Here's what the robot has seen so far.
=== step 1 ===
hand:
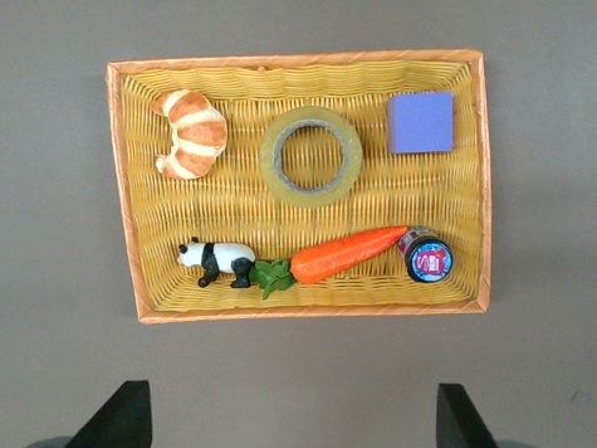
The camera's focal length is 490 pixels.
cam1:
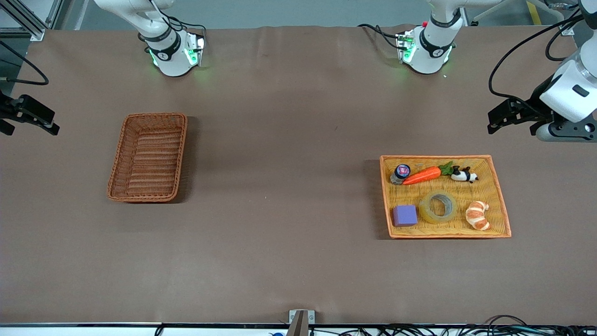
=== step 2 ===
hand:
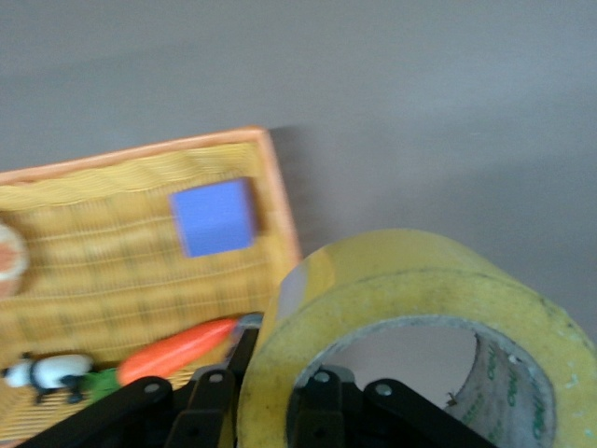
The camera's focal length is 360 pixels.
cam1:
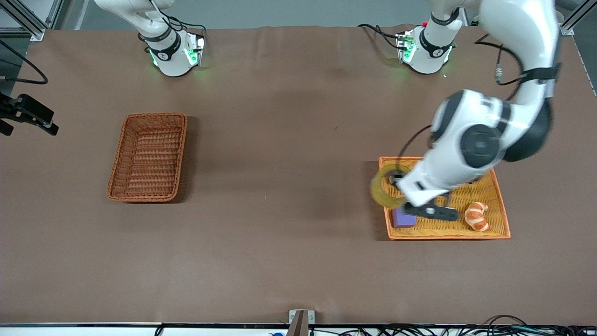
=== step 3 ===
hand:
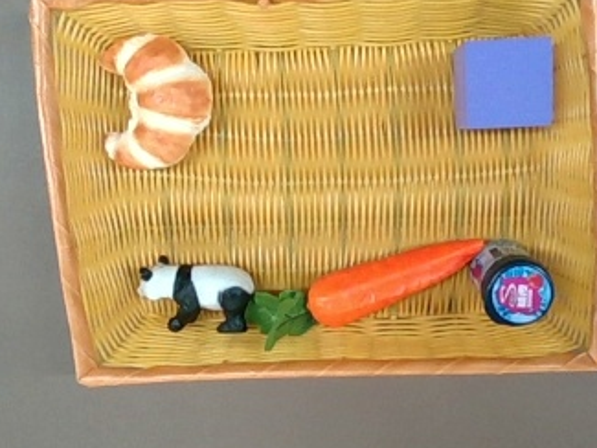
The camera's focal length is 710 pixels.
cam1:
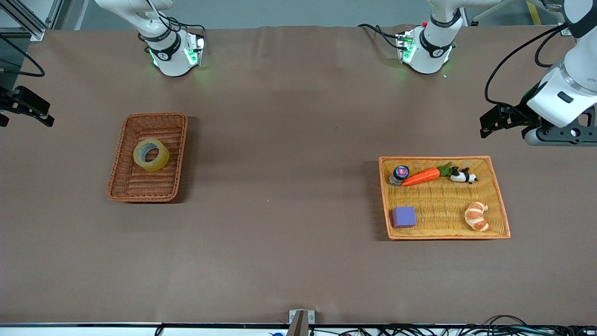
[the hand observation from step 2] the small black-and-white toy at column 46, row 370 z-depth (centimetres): 40
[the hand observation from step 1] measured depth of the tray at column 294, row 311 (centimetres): 55
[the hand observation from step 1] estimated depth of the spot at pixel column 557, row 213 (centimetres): 58
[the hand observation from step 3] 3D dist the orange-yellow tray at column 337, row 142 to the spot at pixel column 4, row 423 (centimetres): 37
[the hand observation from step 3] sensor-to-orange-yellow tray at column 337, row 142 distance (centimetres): 57
